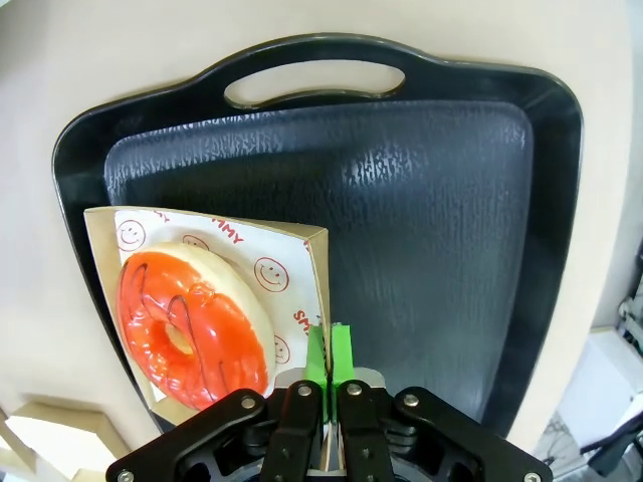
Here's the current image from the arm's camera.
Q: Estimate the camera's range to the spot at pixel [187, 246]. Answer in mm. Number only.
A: 149
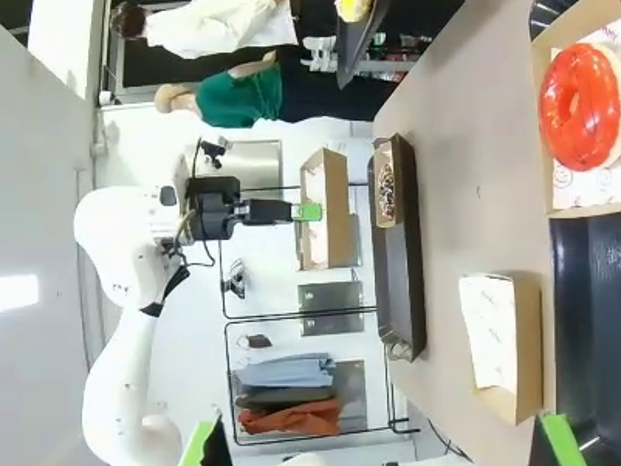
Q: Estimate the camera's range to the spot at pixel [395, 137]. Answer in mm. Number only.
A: 896
